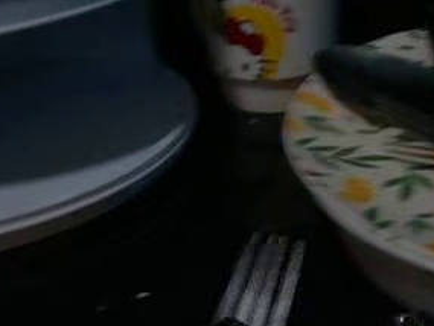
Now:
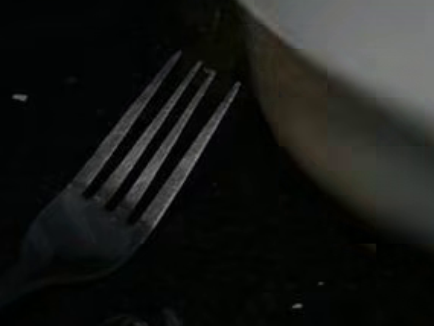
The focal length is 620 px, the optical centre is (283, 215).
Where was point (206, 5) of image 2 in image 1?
[252, 174]
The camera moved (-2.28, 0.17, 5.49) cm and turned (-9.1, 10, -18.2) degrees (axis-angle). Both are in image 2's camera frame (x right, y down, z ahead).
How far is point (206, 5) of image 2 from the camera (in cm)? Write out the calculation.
Match in image 1: (252, 174)
Lens distortion: small
Without the rotation = (252, 174) rotated by (9.1, -10, 18.2) degrees = (172, 47)
Shift in y = 47 - 5 = 42 px
Pixels from centre = 47 - 215 = -168 px
Depth = (focal length * move down - pixels from centre * move ahead) / shift = (620 * 0.17 - (-168) * 5.49) / 42 = (105.4 - (-922.32)) / 42 = 1027.72 / 42 = 24.5 cm
